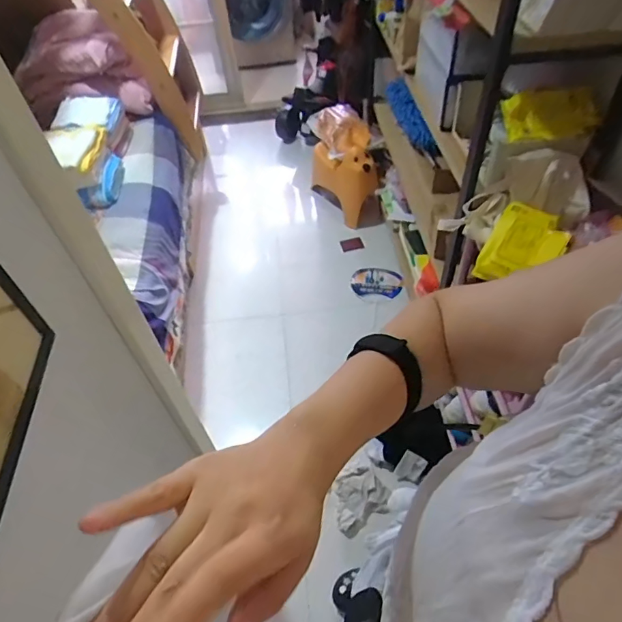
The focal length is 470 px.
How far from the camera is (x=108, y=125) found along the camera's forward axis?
185.8 cm

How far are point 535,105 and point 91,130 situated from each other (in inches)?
62.39

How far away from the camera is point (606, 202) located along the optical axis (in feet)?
3.263

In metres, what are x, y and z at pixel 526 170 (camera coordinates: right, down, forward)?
(0.474, -0.309, 1.033)

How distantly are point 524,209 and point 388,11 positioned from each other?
5.022ft

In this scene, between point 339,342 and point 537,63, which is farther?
point 339,342

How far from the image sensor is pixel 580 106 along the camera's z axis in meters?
1.050

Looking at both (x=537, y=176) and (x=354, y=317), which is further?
(x=354, y=317)

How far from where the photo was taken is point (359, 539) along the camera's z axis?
57.98 inches

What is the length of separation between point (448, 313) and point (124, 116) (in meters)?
2.075

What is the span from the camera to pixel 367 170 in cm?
226.4

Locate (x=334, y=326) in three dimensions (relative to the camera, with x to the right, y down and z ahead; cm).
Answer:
(10.0, 6.5, 200.2)

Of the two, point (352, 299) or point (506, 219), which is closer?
point (506, 219)

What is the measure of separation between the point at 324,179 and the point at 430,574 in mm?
2262

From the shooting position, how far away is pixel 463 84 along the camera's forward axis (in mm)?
1274

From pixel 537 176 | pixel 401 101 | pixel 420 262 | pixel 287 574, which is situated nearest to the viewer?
pixel 287 574

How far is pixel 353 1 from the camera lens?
2.359 m

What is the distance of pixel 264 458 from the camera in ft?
0.884

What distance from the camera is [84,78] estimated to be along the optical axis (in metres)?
2.259

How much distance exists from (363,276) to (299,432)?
1.902 m

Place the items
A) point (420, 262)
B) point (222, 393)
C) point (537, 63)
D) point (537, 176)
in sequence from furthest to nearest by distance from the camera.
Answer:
point (222, 393), point (420, 262), point (537, 176), point (537, 63)

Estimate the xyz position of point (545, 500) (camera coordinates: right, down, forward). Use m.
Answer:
(0.127, 0.102, 0.254)

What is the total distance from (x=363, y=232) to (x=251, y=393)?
96.8 cm
